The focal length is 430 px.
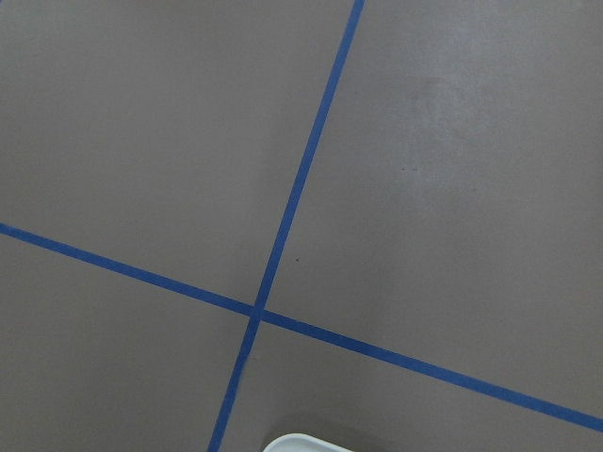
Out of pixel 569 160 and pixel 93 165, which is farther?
pixel 93 165

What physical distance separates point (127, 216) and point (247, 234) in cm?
12.2

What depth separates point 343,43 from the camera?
43.4 cm

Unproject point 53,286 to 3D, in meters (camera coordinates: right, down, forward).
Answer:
(-0.241, 0.061, 0.422)

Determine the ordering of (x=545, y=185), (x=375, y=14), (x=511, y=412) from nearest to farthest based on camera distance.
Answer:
(x=511, y=412), (x=545, y=185), (x=375, y=14)

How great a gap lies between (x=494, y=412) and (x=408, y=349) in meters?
0.085

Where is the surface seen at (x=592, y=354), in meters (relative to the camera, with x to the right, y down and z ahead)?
(0.242, 0.109, 0.361)

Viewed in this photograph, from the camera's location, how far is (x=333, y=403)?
1.233ft

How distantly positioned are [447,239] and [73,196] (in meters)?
0.364

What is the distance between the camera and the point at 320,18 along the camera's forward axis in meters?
0.441

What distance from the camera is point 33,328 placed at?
416 millimetres

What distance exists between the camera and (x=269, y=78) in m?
0.436

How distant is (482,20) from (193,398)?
0.450 metres

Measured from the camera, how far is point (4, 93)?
465 mm

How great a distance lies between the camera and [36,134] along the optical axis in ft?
1.484

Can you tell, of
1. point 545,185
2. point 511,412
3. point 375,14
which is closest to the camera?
point 511,412

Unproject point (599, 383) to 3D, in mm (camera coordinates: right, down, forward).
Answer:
(246, 132, 356)

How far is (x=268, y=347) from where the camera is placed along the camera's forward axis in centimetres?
39.0

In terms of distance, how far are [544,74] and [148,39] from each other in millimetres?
397

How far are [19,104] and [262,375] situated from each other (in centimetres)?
38.1

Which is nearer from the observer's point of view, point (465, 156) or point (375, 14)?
point (465, 156)

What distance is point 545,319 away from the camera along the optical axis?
0.370 meters

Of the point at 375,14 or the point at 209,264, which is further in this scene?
the point at 375,14
